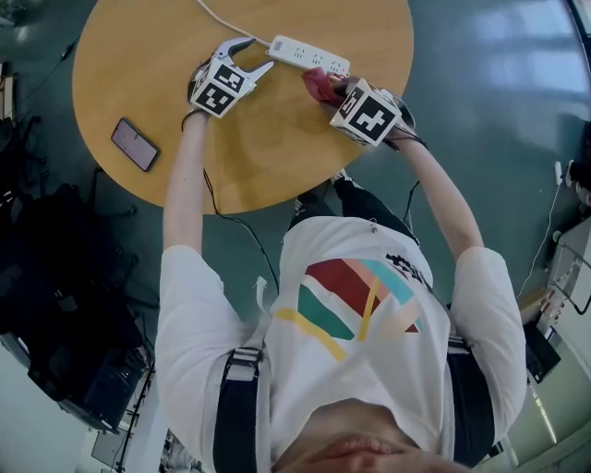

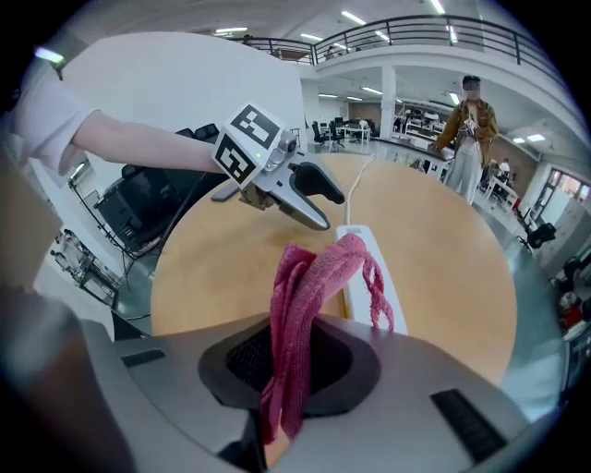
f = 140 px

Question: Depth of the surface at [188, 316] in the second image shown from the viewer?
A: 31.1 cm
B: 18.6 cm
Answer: B

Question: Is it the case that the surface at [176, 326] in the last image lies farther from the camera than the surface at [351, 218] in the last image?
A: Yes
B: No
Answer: B

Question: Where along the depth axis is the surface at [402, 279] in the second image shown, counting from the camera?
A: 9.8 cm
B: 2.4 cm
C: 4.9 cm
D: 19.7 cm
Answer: D

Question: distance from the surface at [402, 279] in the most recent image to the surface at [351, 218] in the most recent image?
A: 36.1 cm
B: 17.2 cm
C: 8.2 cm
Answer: B

